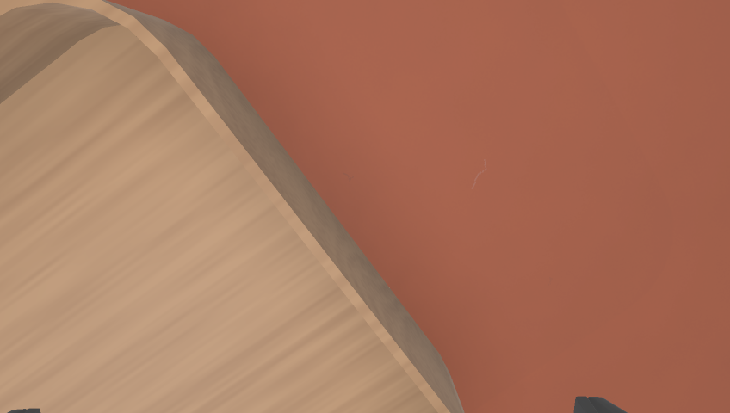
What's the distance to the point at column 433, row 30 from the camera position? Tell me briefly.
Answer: Around 18.2 cm.
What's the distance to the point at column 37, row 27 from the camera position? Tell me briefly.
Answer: Around 14.5 cm.
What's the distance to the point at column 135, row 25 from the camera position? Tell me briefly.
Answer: Around 12.8 cm.
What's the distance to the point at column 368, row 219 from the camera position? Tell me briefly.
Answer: Around 19.9 cm.
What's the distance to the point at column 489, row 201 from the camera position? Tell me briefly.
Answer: Around 20.0 cm.
